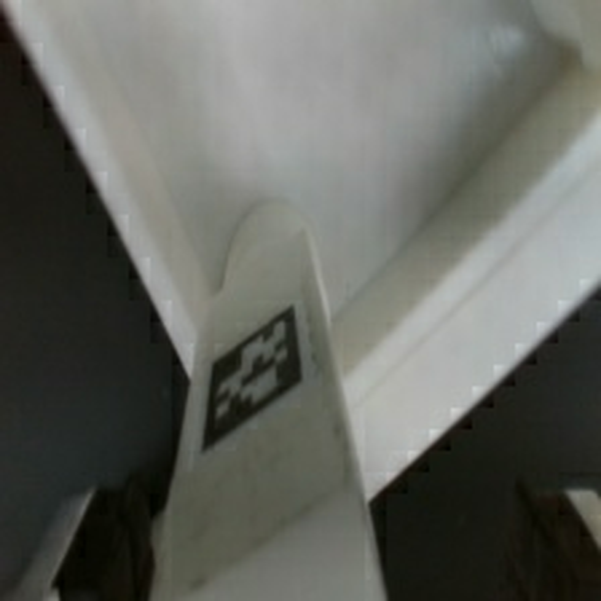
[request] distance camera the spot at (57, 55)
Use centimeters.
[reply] 10.7cm
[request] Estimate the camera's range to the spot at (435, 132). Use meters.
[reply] 0.141m
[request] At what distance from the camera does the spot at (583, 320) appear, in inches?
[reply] 6.5in
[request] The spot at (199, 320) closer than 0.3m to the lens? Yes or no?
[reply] yes
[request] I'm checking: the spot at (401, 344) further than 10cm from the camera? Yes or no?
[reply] yes
